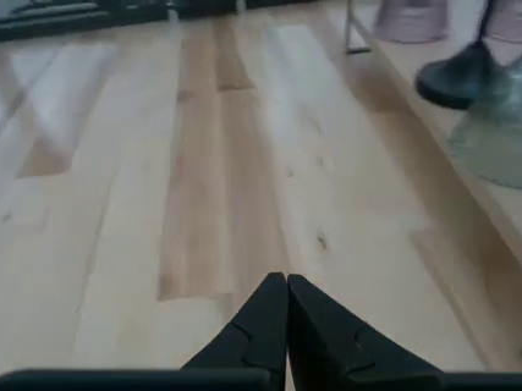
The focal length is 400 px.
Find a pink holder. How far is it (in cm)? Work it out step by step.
Position in the image: (412, 20)
Edge pixels: (375, 21), (448, 21)
Size in pixels = 448 - 375 = 73 px
Physical size ~ 6.3 cm
Depth = focal length * physical size / size in pixels = 400 * 6.3 / 73 = 34.5 cm
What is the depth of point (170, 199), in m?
0.294
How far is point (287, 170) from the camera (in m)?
0.307
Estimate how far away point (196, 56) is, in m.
0.503
